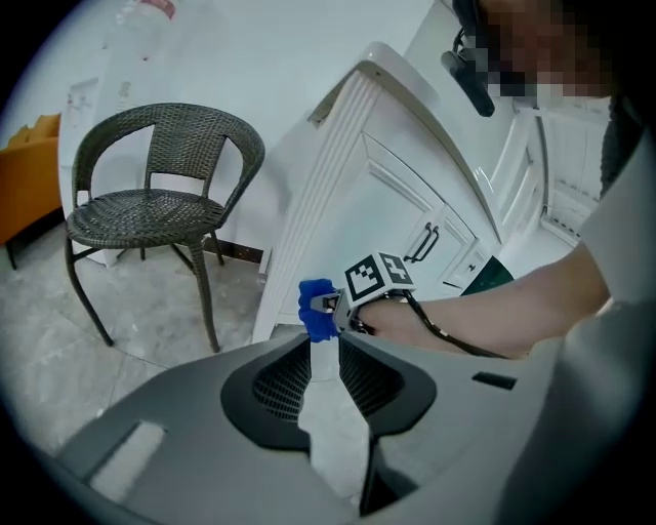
- Give me the range from the camera to the spot at pixel x=460, y=188.
- Maybe 0.315 m.
- Which sits in front relative to the camera, the spot at pixel x=202, y=161 or the spot at pixel x=377, y=313?
- The spot at pixel x=377, y=313.
- How far into the scene is the spot at pixel x=339, y=161, counting from the camera?
- The spot at pixel x=339, y=161 sits about 0.228 m away.
- Where along the depth axis is the spot at pixel x=280, y=215, counting from the camera?
- Somewhere near 0.732 m.
- If I drew a straight line from the spot at pixel x=377, y=313 to the spot at pixel x=280, y=215, how long would it be?
- My estimate is 0.682 m.
- Please tell me the depth of the spot at pixel x=212, y=278 as seen from the camera.
- Roughly 0.623 m.
- How far does the camera sit from the spot at pixel x=200, y=151?
- Depth: 0.394 m.
- What's the straight distance from the spot at pixel x=202, y=161 over to the spot at pixel x=200, y=151?
- That's roughly 0.042 m.
